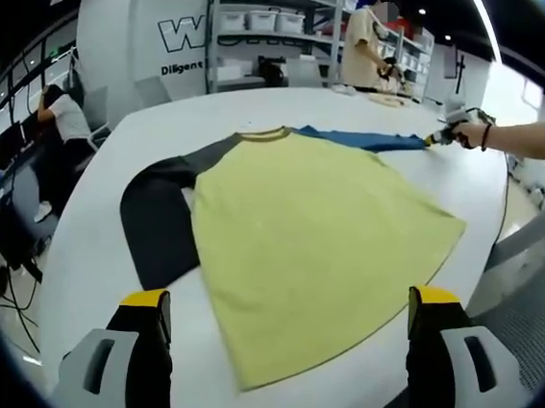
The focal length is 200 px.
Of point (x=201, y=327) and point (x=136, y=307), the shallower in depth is point (x=136, y=307).
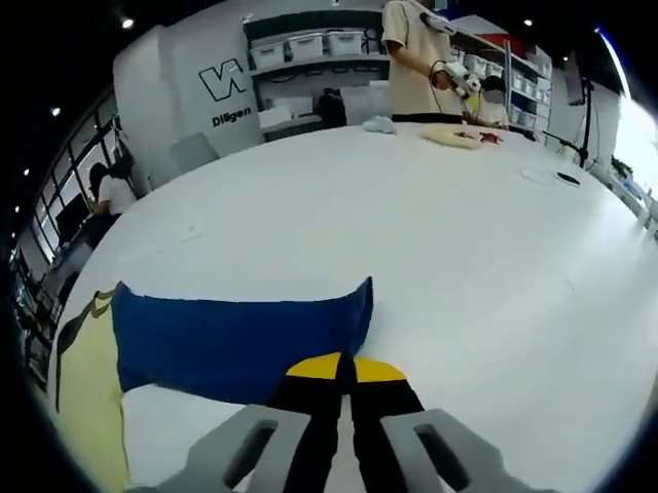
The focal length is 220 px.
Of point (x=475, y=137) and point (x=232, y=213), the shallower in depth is point (x=232, y=213).
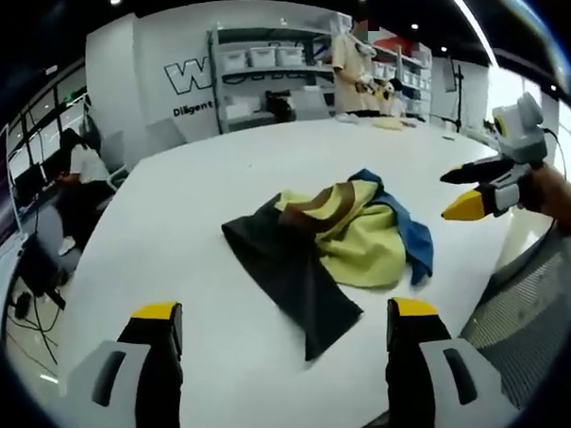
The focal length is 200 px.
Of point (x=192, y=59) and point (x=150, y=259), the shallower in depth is point (x=150, y=259).
